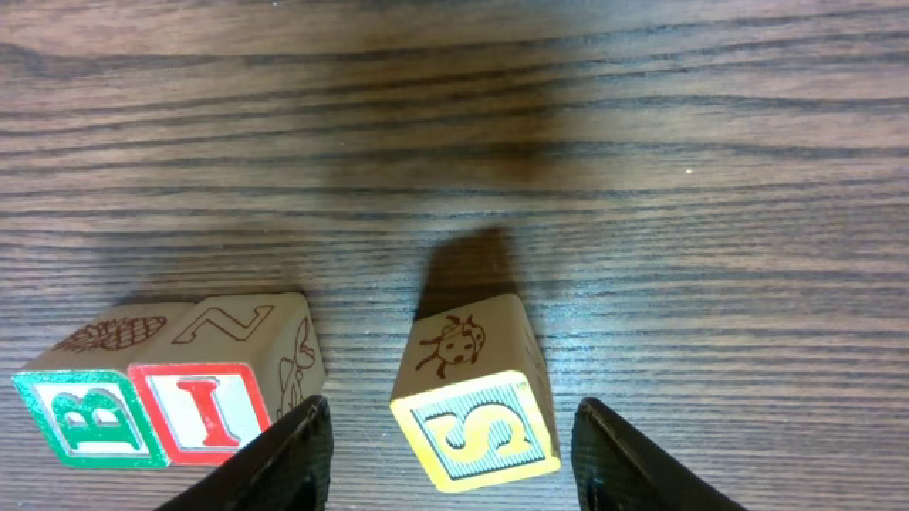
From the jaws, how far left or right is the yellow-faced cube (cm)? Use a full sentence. Lining my fingers up with the yellow-faced cube takes a sideways move of 0.5 centimeters right.
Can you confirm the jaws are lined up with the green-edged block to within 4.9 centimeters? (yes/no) No
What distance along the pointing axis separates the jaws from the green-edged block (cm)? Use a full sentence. The forward distance from the fingertips along the gripper's axis to the green-edged block is 0.9 centimeters.
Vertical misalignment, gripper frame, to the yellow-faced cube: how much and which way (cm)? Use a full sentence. The vertical component of the yellow-faced cube's offset from the gripper axis, in the wrist image, is 0.7 centimeters up.
